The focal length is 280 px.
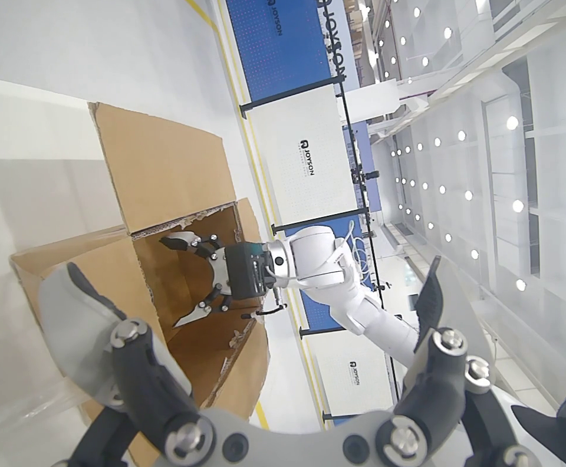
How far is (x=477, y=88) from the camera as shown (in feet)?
17.113

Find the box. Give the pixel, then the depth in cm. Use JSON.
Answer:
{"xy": [181, 272], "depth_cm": 60.1}

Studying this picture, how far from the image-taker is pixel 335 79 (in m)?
2.893

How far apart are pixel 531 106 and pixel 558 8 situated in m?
1.419

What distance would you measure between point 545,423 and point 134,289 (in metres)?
0.642

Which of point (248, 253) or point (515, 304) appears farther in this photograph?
point (515, 304)

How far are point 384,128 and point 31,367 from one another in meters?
7.955

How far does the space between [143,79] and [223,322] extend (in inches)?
64.15

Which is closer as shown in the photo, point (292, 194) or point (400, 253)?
point (292, 194)

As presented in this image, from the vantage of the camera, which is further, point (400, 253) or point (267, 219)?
point (400, 253)

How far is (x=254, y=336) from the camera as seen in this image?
0.518 m

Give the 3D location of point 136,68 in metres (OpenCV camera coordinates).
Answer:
(-0.799, -0.899, 1.581)

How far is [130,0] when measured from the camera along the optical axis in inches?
64.51

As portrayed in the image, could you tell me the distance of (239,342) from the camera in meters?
0.473

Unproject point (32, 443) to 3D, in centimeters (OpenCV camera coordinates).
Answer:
(-26.6, 22.1, 27.4)

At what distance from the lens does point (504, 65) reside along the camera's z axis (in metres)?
4.471

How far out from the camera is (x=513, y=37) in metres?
3.822

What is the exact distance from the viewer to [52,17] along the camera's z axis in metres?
1.119
